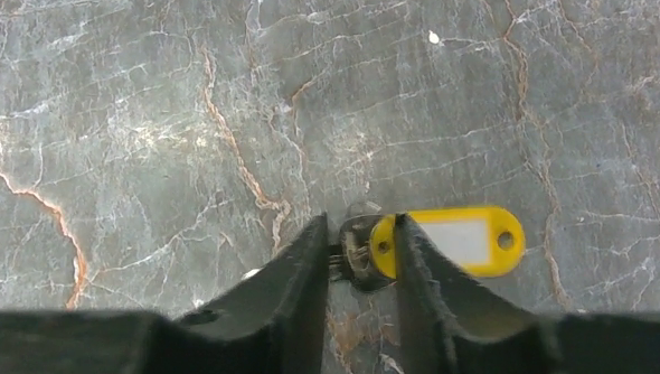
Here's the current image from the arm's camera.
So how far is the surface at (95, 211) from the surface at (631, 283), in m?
It's about 0.178 m.
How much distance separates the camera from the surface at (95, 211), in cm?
Looks like 16.5 cm.
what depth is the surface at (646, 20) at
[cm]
Approximately 16.5 cm.
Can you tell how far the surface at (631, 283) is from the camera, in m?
The depth is 0.152 m.
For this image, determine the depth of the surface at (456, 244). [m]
I'd estimate 0.143 m.
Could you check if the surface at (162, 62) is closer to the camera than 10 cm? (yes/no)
No
